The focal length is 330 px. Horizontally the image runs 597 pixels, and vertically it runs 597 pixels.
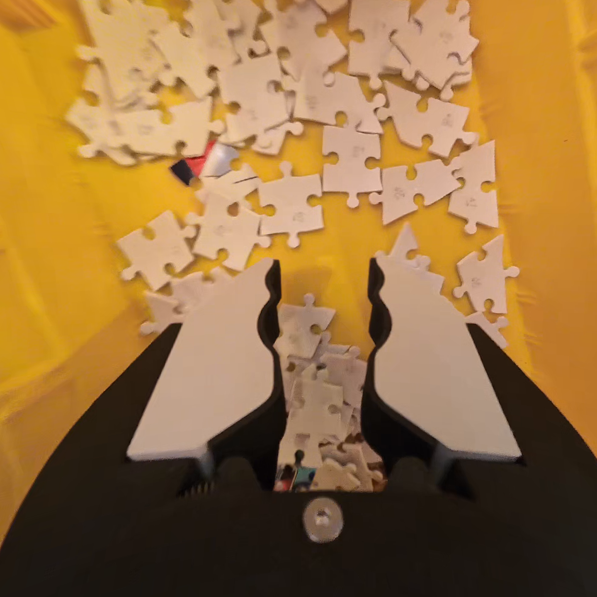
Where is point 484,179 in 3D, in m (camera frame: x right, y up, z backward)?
(0.089, 0.057, -0.150)

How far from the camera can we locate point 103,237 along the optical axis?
0.508ft

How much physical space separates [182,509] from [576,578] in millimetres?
57

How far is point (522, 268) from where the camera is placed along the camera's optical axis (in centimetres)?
15.5

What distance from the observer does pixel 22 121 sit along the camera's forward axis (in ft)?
0.43

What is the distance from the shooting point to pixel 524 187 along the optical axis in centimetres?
13.7

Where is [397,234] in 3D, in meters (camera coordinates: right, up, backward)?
(0.049, 0.032, -0.157)

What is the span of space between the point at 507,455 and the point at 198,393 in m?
0.06

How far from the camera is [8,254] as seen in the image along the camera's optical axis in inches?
4.44

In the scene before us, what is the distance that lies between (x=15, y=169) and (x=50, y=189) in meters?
0.01

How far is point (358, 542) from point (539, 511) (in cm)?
3.0

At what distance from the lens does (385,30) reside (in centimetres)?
13.7

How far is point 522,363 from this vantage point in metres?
0.17

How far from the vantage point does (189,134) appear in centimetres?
14.5

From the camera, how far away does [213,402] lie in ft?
0.24

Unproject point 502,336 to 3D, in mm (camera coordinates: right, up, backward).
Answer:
(105, -19, -163)

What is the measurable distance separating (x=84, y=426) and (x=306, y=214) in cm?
11.3
